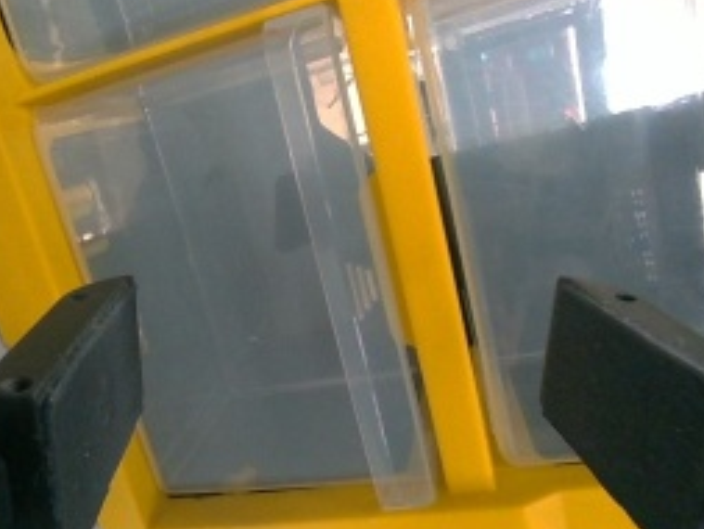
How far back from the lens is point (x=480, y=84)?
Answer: It's 134 millimeters away.
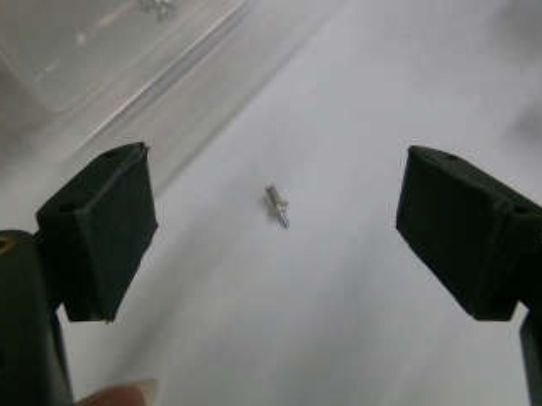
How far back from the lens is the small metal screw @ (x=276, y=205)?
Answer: It's 159 millimeters away.
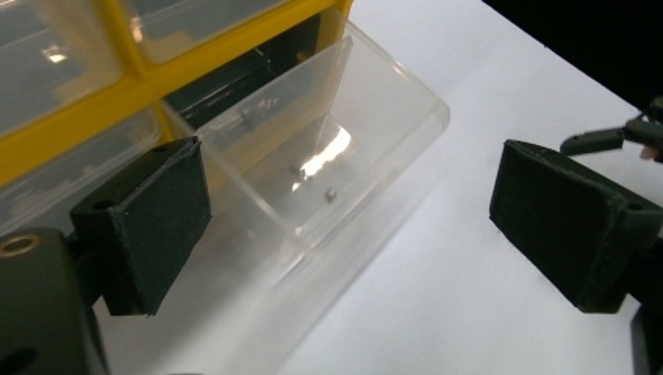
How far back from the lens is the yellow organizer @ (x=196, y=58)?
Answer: It's 152 millimeters away.
